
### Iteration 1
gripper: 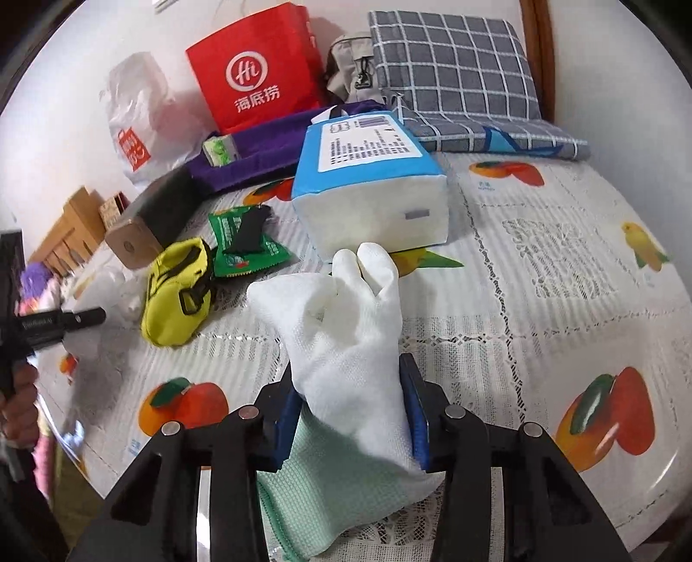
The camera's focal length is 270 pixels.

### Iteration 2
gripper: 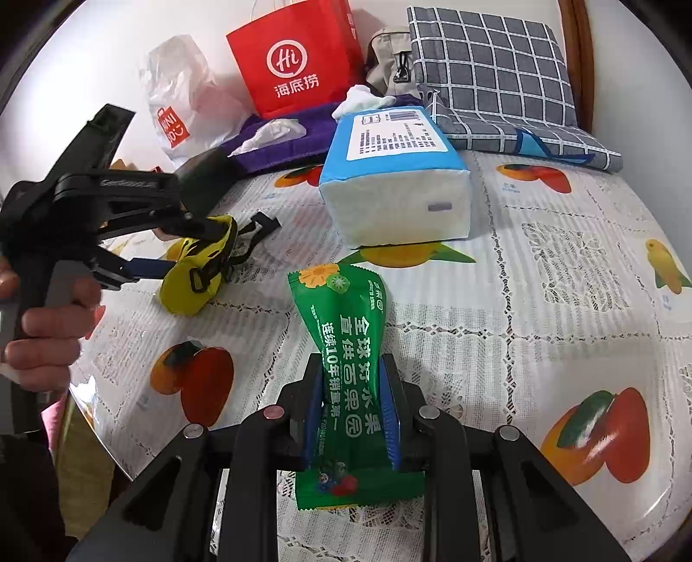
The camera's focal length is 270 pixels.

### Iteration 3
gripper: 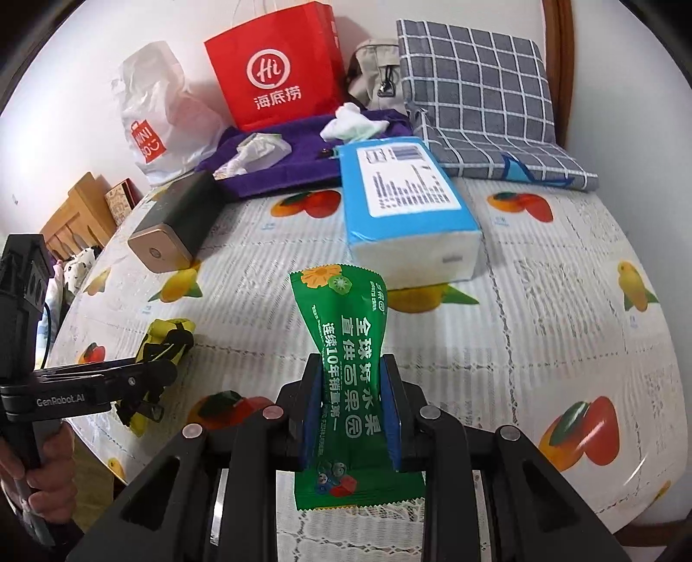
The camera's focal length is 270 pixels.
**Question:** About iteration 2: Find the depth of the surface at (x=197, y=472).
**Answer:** 0.048 m

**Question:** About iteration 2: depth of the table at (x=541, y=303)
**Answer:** 0.124 m

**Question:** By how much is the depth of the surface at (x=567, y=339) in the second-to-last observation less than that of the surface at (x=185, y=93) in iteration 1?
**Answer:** 0.316 m

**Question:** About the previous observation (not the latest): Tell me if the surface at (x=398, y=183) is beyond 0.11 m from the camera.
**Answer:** Yes

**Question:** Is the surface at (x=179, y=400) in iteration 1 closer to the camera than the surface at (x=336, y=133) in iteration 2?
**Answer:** Yes

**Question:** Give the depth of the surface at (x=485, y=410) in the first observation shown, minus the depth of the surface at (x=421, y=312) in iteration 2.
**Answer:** -0.039 m

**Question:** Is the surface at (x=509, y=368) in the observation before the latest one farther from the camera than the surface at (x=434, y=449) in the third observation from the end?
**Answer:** Yes

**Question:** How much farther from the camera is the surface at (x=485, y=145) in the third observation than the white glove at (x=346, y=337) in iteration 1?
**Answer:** 0.195 m

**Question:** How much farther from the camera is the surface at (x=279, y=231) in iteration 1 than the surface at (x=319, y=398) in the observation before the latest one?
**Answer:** 0.125 m

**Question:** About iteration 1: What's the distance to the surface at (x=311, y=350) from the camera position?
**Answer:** 0.097 m

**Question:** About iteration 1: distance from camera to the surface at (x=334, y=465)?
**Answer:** 0.092 m

